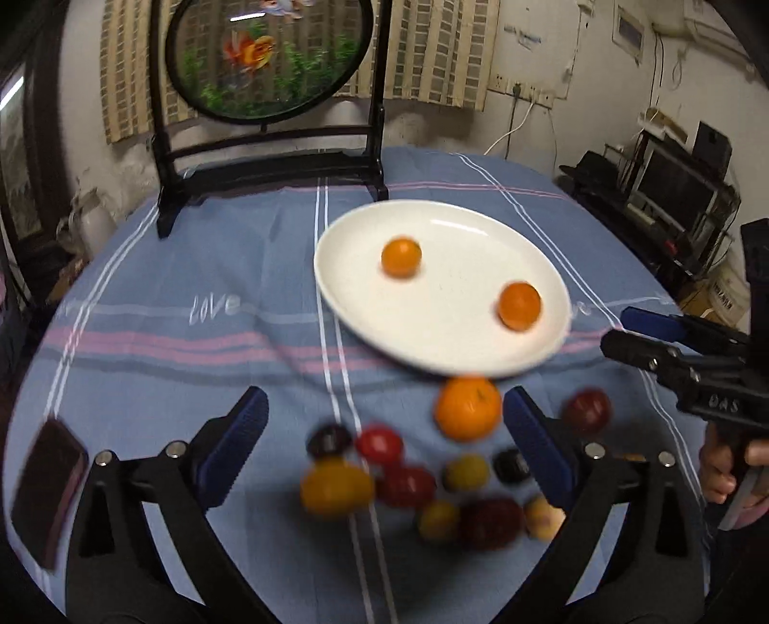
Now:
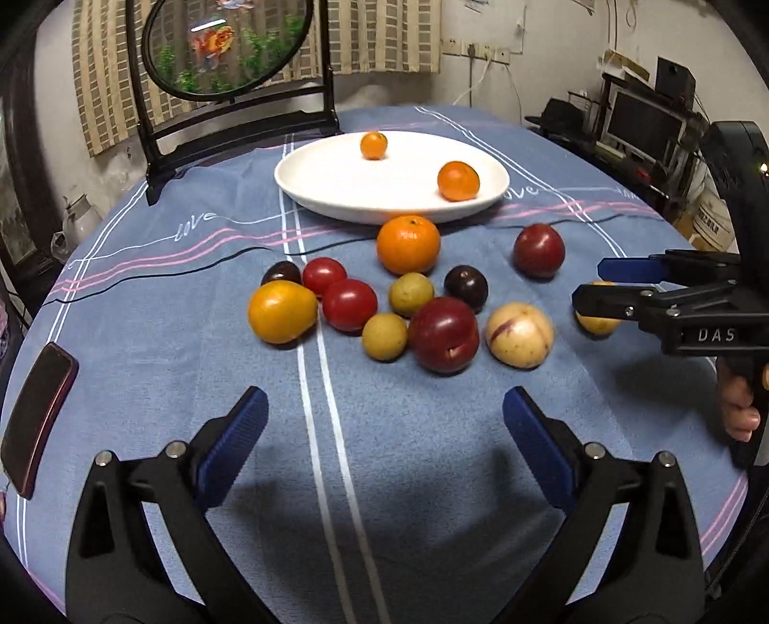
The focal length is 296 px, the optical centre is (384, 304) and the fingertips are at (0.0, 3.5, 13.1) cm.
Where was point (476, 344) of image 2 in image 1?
[518, 534]
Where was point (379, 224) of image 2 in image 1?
[438, 376]
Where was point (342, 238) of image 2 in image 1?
[392, 375]
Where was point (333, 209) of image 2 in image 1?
[385, 347]
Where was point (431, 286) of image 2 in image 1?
[486, 467]
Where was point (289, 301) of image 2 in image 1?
[350, 495]
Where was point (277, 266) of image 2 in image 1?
[327, 428]
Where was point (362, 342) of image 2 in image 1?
[416, 526]
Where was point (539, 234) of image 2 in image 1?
[592, 402]
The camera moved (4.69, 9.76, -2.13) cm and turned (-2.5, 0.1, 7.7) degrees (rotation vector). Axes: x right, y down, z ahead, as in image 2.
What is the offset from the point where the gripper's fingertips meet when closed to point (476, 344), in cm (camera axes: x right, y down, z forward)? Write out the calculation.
Match in image 1: (518, 534)
Lens distortion: too large to triangulate
Depth ≈ 14.7 cm
Right of the camera ≈ 4.8 cm
Down from the camera ≈ 2.1 cm
From the fingertips = (right, down, depth) - fingertips = (4.8, 2.1, 14.7) - (0.0, 3.5, 13.1) = (4.8, -1.4, 1.6) cm
Between the fingers? no
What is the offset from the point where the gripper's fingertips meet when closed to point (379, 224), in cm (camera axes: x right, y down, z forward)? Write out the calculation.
Match in image 1: (438, 376)
Lens distortion: small
Without the rotation = (438, 376) rotated by (2.5, -0.1, -7.7) degrees = (445, 355)
Disparity in y = 355 - 224 = 131 px
Pixels from centre = 355 - 304 = 51 px
Depth = (focal length · move down - pixels from centre · move ahead) / disparity = (296 · 9.76 - 51 · (-2.13)) / 131 = (2888.96 - (-108.63)) / 131 = 2997.59 / 131 = 22.9 cm
Right of the camera = (x - centre x) · depth / focal length = (379 - 384) · 22.9 / 296 = -0.4 cm
Down from the camera = (y - centre y) · depth / focal length = (224 - 304) · 22.9 / 296 = -6.2 cm
From the fingertips = (right, down, depth) - fingertips = (-0.4, -6.2, 22.9) - (0.0, 3.5, 13.1) = (-0.4, -9.7, 9.8) cm
Between the fingers? no
